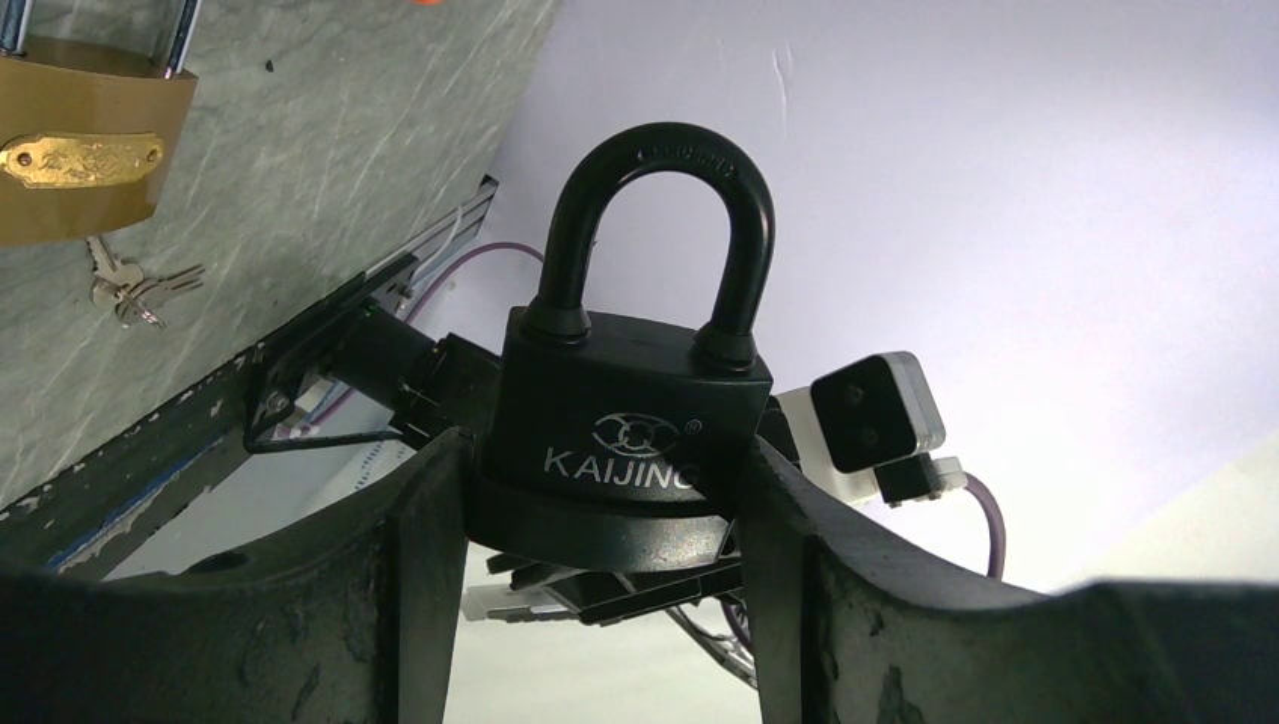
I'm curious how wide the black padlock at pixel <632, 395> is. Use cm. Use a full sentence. The black padlock at pixel <632, 395> is approximately 5.1 cm in width.
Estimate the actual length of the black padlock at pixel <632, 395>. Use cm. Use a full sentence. The true length of the black padlock at pixel <632, 395>, not its pixel size, is 8.4 cm.
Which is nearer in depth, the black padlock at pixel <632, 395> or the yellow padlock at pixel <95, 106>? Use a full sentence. Of the black padlock at pixel <632, 395> and the yellow padlock at pixel <95, 106>, nearest the camera position is the black padlock.
